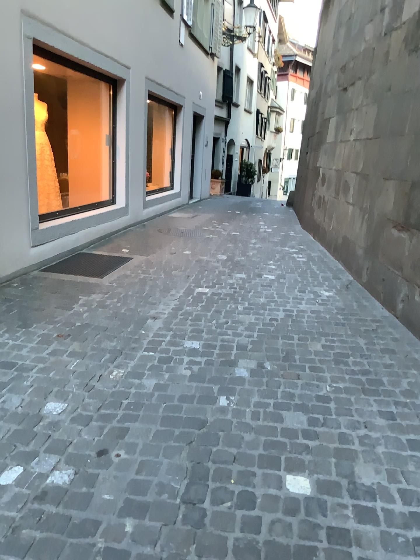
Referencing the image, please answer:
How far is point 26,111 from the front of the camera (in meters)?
3.89

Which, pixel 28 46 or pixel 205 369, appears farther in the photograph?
pixel 28 46

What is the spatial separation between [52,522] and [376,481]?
3.92 feet

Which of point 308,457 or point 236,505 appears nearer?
point 236,505

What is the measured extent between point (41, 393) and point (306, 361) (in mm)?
1500

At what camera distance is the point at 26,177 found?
13.3 feet

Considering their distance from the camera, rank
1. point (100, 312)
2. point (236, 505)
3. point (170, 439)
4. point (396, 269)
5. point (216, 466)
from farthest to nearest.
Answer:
point (396, 269) → point (100, 312) → point (170, 439) → point (216, 466) → point (236, 505)

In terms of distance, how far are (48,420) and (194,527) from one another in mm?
920

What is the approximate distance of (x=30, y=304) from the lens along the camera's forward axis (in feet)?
11.6

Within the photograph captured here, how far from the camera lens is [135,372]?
2625 millimetres

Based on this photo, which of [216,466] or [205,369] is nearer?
[216,466]

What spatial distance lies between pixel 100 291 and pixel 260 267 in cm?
178

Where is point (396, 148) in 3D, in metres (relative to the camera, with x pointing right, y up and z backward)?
(1.59, 1.06, -3.95)

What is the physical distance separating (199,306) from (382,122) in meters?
2.40

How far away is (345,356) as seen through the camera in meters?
2.86

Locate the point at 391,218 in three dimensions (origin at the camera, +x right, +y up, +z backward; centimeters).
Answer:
(153, 46, -389)

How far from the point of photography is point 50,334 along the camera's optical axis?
9.93ft

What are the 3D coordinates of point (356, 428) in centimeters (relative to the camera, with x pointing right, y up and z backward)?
(67, -71, -212)

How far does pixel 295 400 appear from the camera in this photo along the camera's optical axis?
7.72 feet

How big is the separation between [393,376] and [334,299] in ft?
4.37

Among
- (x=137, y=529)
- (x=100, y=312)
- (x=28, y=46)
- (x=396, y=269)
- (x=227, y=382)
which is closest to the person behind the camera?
(x=137, y=529)

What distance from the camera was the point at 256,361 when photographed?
2.79 metres

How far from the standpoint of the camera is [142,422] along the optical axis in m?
2.15
